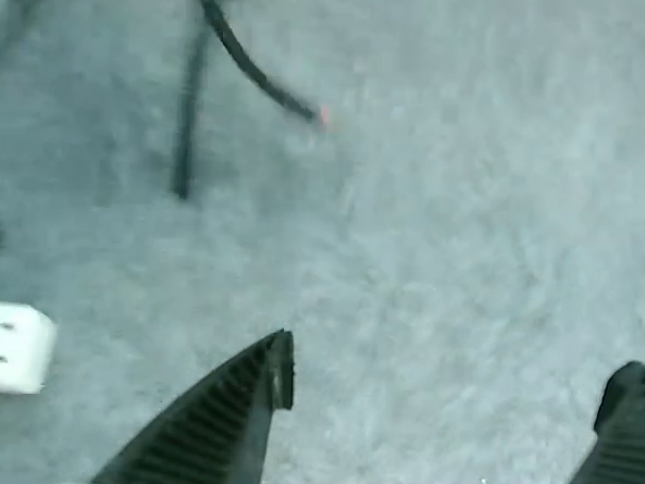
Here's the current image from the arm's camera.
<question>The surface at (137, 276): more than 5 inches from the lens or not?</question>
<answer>yep</answer>
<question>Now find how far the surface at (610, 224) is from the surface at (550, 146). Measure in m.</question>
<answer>roughly 0.044 metres</answer>
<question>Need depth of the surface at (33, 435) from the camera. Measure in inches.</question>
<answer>Approximately 7.8 inches.</answer>
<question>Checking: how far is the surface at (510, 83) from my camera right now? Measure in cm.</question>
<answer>21.1 centimetres or so.</answer>
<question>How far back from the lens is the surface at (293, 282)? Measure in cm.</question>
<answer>About 20.3 centimetres from the camera.</answer>
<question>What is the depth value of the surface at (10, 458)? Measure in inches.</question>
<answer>Close to 7.8 inches.</answer>
